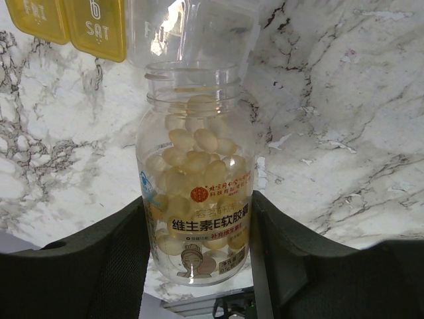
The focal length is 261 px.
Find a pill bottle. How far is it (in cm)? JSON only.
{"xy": [199, 200], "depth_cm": 10.0}
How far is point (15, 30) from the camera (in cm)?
15.6
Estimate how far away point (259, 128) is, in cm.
17.0
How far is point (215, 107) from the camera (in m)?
0.095
